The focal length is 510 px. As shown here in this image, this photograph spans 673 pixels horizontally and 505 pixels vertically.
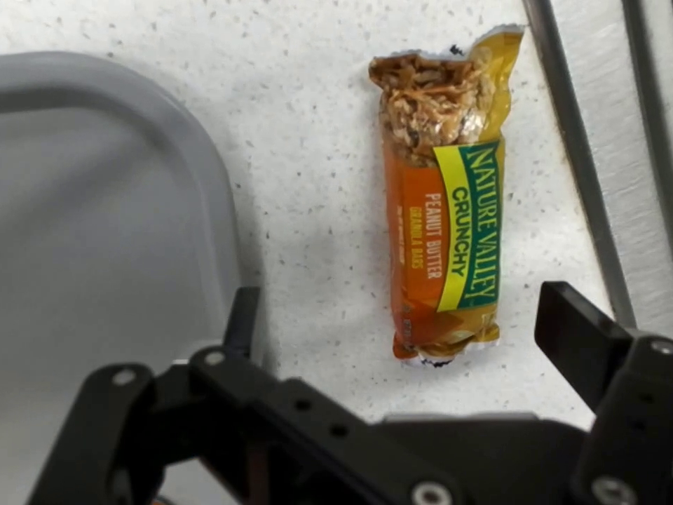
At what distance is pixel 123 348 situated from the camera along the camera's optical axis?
0.229 metres

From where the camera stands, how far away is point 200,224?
0.204 meters

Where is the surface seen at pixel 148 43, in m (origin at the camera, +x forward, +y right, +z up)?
(0.176, -0.066, 0.073)

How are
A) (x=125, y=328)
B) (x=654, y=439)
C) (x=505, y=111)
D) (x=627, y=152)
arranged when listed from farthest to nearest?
(x=125, y=328) → (x=627, y=152) → (x=505, y=111) → (x=654, y=439)

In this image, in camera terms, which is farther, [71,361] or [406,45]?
[71,361]

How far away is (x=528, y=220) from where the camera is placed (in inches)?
8.44

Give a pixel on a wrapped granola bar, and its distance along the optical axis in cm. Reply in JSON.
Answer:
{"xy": [447, 225], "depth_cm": 18.8}

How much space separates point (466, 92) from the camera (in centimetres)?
17.2

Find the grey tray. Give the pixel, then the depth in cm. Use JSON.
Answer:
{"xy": [60, 210], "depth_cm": 19.9}

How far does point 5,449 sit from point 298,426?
0.791 ft

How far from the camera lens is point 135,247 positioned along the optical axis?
20.8 cm

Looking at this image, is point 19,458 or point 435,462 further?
point 19,458

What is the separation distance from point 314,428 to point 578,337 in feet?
0.289

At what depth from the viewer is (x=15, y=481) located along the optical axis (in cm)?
26.1

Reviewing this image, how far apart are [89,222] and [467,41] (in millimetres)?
159

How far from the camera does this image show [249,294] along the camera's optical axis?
147 millimetres

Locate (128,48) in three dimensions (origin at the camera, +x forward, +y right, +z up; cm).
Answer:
(17.7, -7.3, 7.2)

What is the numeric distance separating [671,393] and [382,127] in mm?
118

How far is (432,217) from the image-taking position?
0.186 m
